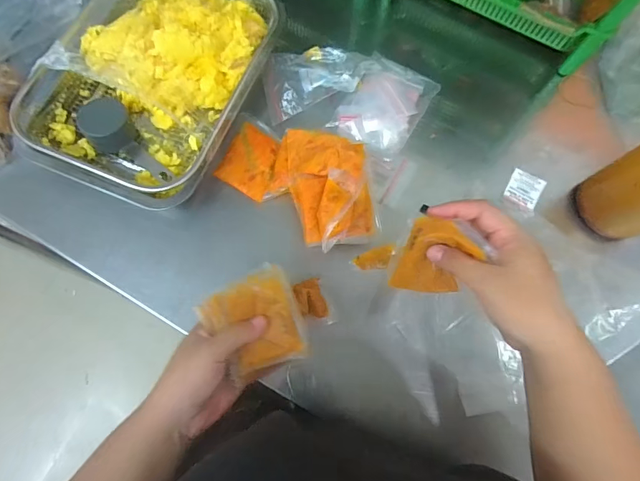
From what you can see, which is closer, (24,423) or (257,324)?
(257,324)

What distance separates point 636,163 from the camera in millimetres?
412

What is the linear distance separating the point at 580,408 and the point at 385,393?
0.649 feet

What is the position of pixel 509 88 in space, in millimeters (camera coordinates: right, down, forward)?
(290, -232, 642)

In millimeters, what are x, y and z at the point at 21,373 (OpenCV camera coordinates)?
(-972, 435, 1308)

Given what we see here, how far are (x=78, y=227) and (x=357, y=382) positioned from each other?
1.121ft

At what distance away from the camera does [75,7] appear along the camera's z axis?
1.596 feet

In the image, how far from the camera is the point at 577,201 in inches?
19.64

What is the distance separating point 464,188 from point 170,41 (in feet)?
1.229

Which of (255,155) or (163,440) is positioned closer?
(163,440)

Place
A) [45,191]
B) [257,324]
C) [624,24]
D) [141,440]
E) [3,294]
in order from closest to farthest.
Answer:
[141,440], [257,324], [45,191], [624,24], [3,294]

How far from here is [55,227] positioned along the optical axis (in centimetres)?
43.9

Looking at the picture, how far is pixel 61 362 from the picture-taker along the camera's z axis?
4.504 ft

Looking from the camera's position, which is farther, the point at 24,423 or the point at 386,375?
the point at 24,423

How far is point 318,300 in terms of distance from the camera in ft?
1.381

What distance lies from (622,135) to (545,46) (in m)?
0.153

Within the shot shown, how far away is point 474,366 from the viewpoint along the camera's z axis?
0.412 meters

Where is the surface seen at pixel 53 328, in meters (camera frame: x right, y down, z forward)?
(-0.874, 0.291, 1.322)

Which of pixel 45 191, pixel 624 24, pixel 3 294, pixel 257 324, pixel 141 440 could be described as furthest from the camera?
pixel 3 294

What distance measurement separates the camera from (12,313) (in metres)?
1.243

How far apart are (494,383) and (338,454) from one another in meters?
0.202

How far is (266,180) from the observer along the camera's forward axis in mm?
481

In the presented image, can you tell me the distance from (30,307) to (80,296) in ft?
0.467
